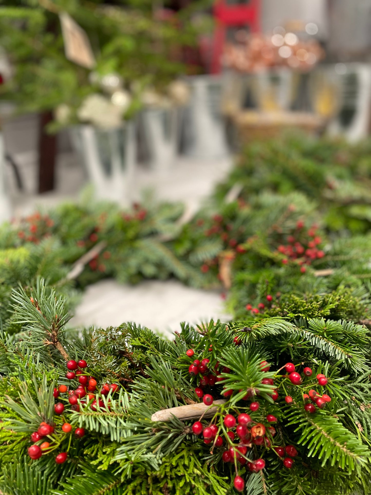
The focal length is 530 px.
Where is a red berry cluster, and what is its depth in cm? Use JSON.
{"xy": [302, 247], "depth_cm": 68.6}
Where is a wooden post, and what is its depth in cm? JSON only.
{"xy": [46, 154], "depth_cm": 106.2}
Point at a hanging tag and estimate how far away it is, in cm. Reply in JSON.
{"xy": [76, 42], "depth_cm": 93.0}
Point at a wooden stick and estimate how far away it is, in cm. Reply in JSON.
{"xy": [187, 412], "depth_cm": 49.8}
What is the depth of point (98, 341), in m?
0.543
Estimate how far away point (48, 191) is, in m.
1.085
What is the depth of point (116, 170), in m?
0.989
